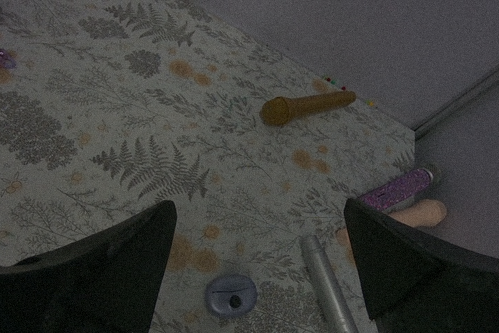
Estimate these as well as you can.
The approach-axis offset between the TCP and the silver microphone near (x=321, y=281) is 6 cm.
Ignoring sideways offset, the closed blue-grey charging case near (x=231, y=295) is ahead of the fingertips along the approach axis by 3 cm.
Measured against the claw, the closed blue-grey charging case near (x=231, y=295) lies left.
